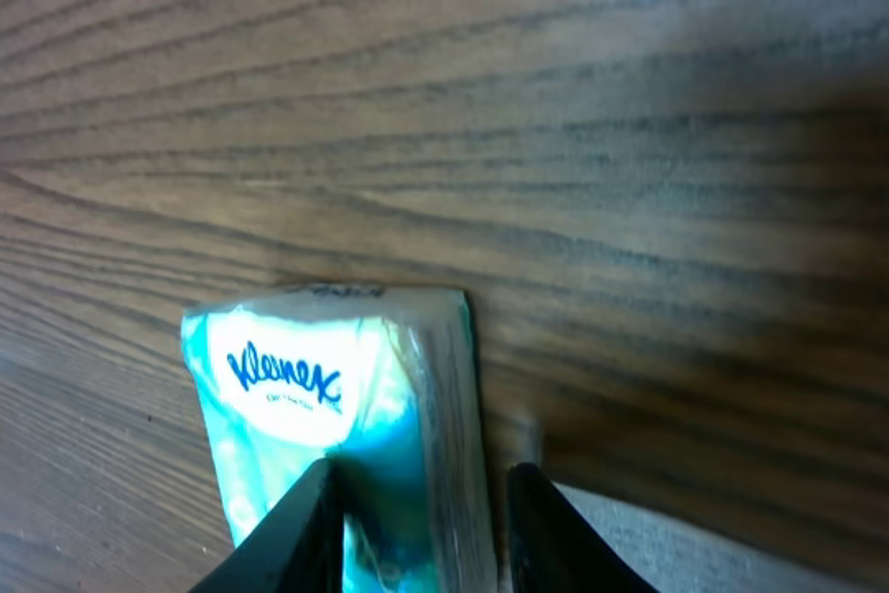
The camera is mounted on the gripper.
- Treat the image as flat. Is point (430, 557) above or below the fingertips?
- Point (430, 557) appears below the fingertips in the image.
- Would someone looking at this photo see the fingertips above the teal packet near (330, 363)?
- No.
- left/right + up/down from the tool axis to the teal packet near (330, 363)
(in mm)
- Translate 18 mm to the left and 24 mm up.
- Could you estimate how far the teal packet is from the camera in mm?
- Maybe 89 mm.
